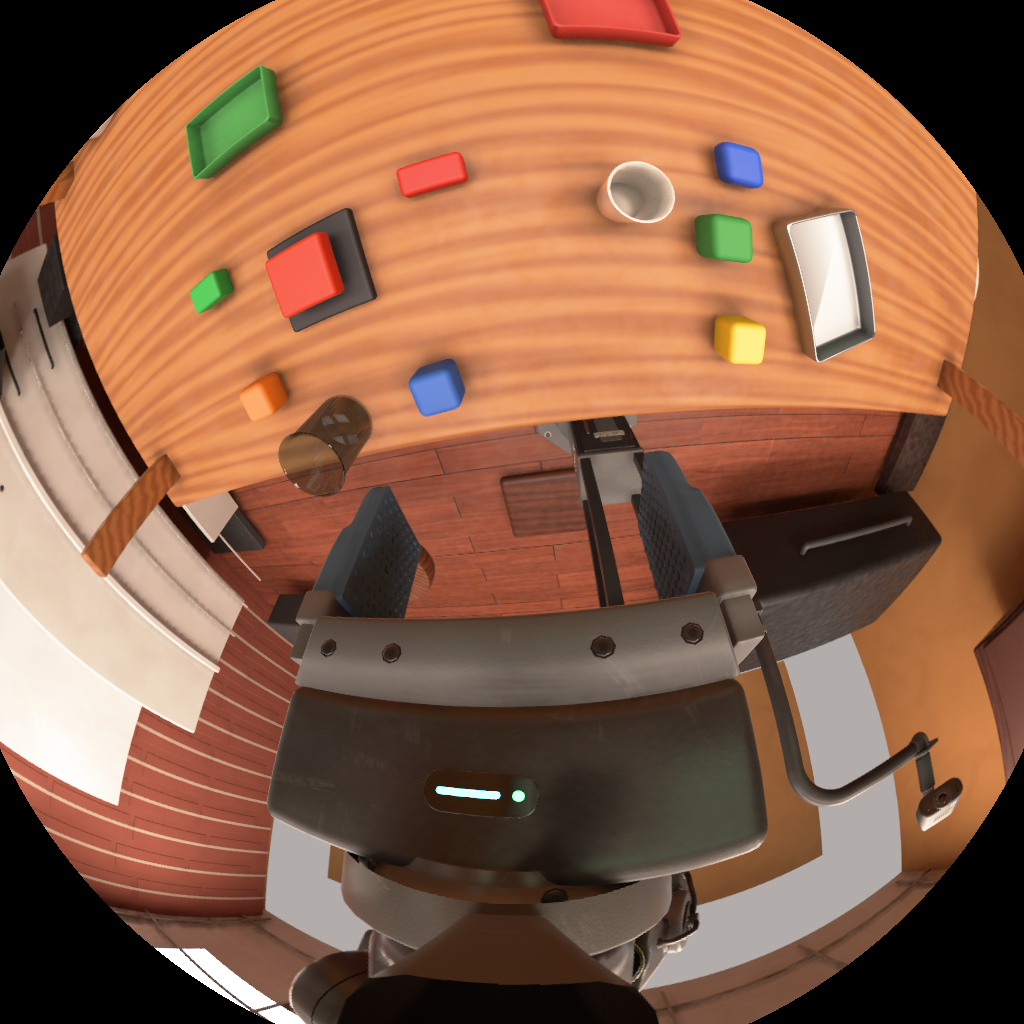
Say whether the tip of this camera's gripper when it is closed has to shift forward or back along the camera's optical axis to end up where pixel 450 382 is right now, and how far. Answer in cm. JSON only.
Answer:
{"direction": "forward", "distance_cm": 15.3}

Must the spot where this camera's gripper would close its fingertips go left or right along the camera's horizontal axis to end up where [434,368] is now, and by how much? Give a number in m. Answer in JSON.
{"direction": "left", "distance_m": 0.073}

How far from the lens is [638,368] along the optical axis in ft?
1.004

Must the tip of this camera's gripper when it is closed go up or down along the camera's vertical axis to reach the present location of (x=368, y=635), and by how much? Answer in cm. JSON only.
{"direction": "down", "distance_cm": 3.0}

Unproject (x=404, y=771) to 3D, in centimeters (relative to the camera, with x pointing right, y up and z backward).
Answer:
(-1.9, -4.5, -4.5)

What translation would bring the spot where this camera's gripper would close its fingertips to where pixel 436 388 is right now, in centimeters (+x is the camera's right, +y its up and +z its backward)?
(-7.0, 10.8, -15.5)

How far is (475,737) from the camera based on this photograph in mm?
49

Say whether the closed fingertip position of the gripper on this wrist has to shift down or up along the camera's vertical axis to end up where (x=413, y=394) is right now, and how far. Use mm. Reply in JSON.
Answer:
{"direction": "up", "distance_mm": 106}

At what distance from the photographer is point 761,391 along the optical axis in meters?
0.304

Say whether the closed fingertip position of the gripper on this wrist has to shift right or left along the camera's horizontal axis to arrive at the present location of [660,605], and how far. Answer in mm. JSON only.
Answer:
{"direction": "right", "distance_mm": 27}

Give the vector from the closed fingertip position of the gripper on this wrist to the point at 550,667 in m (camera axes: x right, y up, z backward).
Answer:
(0.004, -0.031, 0.074)

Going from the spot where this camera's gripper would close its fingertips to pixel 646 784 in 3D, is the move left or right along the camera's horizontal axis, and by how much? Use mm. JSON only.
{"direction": "right", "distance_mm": 18}

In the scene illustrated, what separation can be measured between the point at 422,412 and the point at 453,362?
0.056m

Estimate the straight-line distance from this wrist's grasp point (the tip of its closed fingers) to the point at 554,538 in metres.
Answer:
1.570

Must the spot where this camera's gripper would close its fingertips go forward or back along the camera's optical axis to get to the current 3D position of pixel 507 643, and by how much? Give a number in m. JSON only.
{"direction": "back", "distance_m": 0.068}

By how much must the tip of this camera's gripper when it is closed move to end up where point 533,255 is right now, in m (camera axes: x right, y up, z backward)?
(0.016, 0.220, -0.105)

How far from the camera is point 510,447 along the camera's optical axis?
52.26 inches

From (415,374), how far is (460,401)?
0.050m

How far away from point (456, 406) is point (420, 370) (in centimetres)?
5.1

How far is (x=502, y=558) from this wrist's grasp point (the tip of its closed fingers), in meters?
1.687
